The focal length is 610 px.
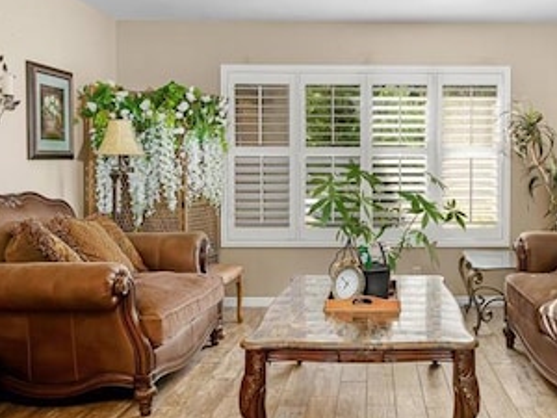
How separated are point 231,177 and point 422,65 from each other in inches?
76.0

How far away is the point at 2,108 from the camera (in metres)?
4.03

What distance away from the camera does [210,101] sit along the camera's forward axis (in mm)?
5084

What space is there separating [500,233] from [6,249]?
12.2ft

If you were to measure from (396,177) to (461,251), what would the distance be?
87cm

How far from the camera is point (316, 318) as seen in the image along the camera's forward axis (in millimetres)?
2832

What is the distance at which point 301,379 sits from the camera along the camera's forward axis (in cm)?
370

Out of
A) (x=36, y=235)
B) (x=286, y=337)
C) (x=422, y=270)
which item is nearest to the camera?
(x=286, y=337)

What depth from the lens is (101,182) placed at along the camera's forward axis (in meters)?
5.06

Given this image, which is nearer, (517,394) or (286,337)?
(286,337)

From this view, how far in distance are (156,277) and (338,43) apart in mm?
2545

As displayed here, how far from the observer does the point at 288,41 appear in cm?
534

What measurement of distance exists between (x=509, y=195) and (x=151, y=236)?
2.96m

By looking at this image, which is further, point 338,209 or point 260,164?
point 260,164

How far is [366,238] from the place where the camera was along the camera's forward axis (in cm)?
308

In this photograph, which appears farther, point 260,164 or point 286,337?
point 260,164

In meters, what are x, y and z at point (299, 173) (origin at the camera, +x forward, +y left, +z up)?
(5.41, -0.20, 0.31)

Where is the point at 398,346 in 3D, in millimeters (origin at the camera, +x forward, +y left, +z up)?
(2403, -475, -535)

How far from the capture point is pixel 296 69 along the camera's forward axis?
5315 mm

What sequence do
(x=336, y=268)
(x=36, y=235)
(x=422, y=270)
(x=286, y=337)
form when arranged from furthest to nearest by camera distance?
(x=422, y=270) > (x=36, y=235) > (x=336, y=268) > (x=286, y=337)

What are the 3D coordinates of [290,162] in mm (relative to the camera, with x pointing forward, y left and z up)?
(5414, -124, 412)

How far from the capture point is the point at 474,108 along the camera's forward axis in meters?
5.14

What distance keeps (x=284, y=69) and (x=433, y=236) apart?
6.42ft
